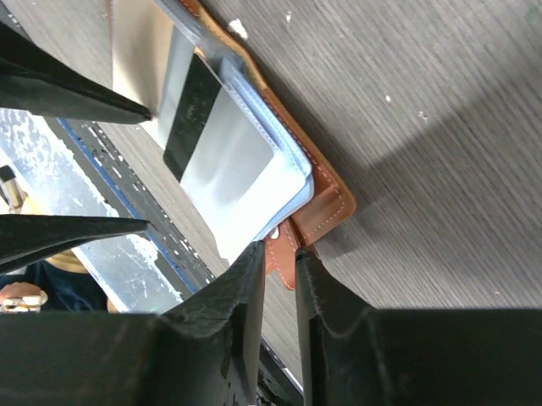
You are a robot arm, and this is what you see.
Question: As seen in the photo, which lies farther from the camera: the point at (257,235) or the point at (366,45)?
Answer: point at (257,235)

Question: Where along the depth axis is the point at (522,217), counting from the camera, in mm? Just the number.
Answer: 106

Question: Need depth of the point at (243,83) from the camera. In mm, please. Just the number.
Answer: 143

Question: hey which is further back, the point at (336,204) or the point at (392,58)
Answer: point at (336,204)

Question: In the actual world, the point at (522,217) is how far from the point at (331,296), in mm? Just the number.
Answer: 66

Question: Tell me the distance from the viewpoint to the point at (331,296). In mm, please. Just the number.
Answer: 89

